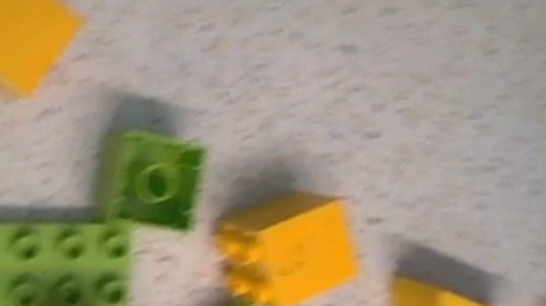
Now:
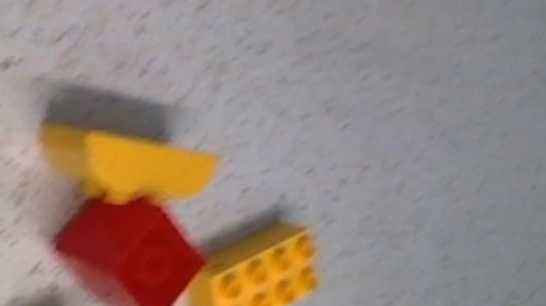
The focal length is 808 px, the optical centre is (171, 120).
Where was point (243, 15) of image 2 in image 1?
out of view
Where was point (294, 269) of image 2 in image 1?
out of view
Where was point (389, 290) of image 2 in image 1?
out of view
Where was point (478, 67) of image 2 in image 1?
out of view
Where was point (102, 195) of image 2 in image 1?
out of view
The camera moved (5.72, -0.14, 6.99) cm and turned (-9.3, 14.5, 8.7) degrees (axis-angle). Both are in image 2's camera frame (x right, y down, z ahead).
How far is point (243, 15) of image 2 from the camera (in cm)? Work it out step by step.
Match in image 1: out of view, so can't triangulate
Depth ≈ 36.3 cm
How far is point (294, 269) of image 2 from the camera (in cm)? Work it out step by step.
Match in image 1: out of view, so can't triangulate
Depth ≈ 36.9 cm
